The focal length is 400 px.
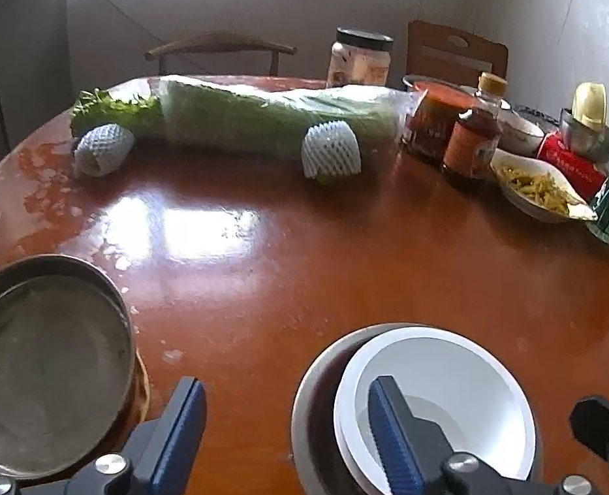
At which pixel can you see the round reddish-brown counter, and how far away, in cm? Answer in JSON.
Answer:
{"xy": [294, 270], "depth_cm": 32.7}

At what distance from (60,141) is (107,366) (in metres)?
0.403

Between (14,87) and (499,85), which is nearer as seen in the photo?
(499,85)

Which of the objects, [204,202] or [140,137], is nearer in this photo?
[204,202]

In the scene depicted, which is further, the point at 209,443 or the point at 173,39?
the point at 173,39

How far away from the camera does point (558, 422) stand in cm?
24.2

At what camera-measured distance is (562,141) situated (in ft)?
1.814

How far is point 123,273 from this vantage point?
0.296 metres

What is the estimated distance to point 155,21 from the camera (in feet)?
3.746

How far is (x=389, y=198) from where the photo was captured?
443mm

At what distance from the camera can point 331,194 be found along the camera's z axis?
427mm

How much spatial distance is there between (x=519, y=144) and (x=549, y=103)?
2.475 feet

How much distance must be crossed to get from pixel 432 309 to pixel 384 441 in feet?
0.774

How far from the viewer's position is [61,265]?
0.216 m

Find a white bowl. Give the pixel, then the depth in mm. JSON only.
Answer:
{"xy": [451, 401], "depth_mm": 215}

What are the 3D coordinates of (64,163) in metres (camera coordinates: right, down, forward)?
(-0.287, -0.108, 0.416)

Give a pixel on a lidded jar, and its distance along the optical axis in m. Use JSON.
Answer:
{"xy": [359, 58], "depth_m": 0.578}

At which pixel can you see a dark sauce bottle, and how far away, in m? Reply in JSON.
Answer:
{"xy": [478, 132], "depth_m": 0.444}

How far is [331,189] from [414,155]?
0.580ft

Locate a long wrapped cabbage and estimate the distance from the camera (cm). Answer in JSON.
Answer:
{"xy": [275, 116], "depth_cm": 42.2}

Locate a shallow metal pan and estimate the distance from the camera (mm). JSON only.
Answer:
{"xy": [32, 374], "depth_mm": 189}

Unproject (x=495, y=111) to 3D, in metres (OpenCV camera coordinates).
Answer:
(0.236, -0.172, 0.438)

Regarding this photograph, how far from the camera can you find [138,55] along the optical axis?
1198 mm
